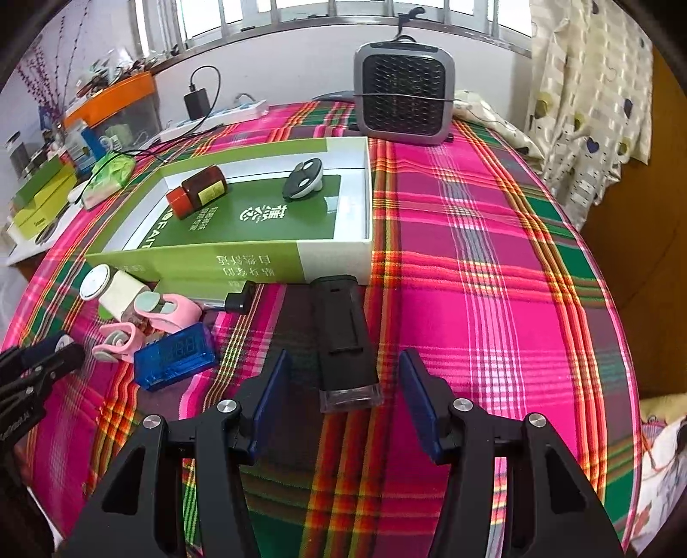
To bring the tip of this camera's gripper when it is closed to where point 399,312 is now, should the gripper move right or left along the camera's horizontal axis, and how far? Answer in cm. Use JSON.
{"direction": "right", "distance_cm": 3.1}

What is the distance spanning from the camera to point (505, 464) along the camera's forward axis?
0.284ft

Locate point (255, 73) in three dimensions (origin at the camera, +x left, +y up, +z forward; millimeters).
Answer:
(220, 552, 482)

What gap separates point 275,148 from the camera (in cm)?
22.4

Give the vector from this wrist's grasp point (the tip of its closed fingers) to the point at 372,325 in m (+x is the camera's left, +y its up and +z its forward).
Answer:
(-0.015, 0.017, 0.010)

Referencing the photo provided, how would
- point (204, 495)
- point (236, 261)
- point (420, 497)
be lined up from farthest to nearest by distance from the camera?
point (236, 261), point (420, 497), point (204, 495)

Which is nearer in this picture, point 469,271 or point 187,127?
point 469,271

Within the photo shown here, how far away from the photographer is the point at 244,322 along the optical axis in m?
0.144

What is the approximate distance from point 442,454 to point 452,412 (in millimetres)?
14

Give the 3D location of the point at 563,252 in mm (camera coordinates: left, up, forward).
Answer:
(-189, 31, 165)

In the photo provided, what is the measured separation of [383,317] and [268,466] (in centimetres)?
9.7

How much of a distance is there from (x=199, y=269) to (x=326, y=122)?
0.329 metres

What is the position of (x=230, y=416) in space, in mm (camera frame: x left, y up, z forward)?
(35, -40, 71)

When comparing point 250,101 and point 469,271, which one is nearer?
point 469,271

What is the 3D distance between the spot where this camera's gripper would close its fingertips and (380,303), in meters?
0.039

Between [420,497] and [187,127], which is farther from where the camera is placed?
[187,127]

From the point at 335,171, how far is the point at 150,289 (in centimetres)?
19.1

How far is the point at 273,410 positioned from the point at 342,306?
6.4 centimetres

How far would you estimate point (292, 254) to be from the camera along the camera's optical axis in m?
0.136

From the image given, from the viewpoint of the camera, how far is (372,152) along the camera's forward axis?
26.5cm

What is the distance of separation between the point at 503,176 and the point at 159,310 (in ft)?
1.129

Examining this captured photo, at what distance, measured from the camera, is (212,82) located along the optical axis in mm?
485

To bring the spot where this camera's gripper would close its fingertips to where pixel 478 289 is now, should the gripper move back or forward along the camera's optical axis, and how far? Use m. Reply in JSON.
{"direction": "forward", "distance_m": 0.019}

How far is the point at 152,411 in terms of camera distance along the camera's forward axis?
0.109m

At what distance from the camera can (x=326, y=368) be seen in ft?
0.374

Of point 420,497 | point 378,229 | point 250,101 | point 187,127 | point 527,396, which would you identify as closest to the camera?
point 420,497

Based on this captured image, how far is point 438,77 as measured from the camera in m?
0.205
